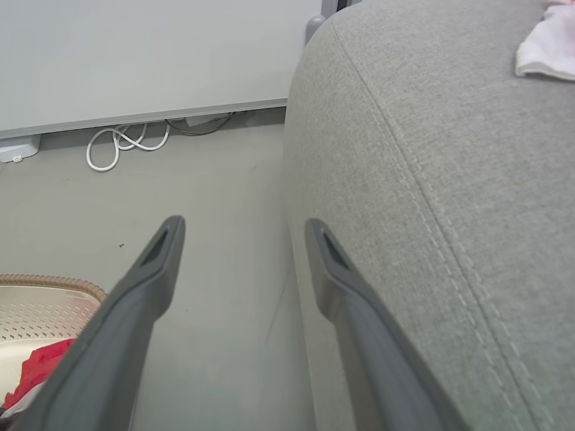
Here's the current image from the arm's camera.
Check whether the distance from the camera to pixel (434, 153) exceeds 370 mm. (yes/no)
no
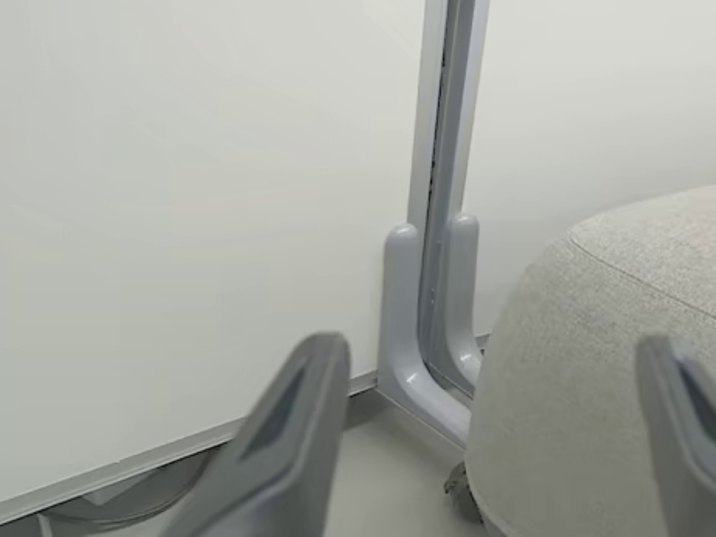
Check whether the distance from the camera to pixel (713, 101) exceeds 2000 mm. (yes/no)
no
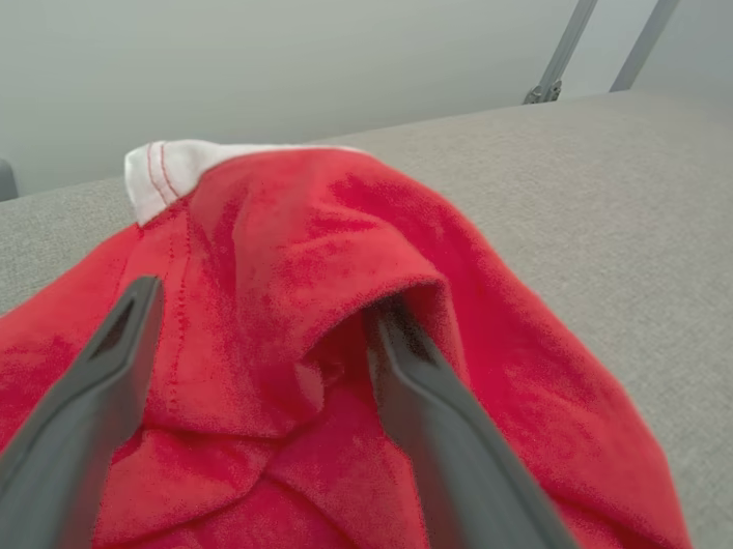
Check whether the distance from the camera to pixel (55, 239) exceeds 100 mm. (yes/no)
yes
